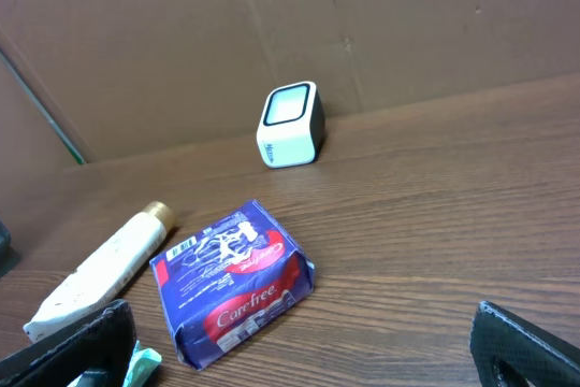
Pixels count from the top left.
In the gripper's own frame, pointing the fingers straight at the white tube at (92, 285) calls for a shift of 9.1 inches left and 7.1 inches down.
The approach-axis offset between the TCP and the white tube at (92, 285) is 9.1 inches.
